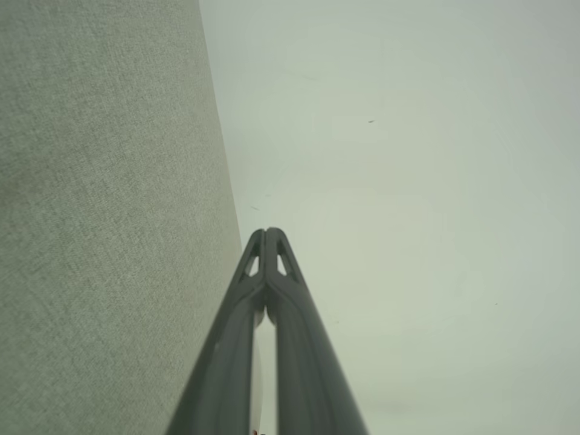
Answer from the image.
Input: Using depth, how far is the surface at (x=349, y=105) from the surface at (x=527, y=128)? Reply in plain English.
Output: My estimate is 29.5 cm.
Input: What's the length of the vector from the surface at (x=522, y=197) to the surface at (x=565, y=269)? Reply in plain English.
Output: roughly 20.8 cm
Input: closer to camera: the surface at (x=527, y=128) or the surface at (x=492, y=261)? Reply in plain English.
Output: The surface at (x=527, y=128), it seems.
Input: Depth to the surface at (x=299, y=17), please. Reply in plain English.
Output: Looks like 47.9 cm.
Input: Along the viewing direction, how far away is the surface at (x=522, y=197)? Reply in plain English.
Output: The surface at (x=522, y=197) sits about 55.7 cm away.
Input: From the camera's point of view, is the surface at (x=565, y=269) or the surface at (x=349, y=105) farther away? Reply in plain English.
Output: My answer is the surface at (x=565, y=269).
Input: How far from the camera would you say the surface at (x=467, y=42) is? Reply in plain English.
Output: Its depth is about 46.3 cm.
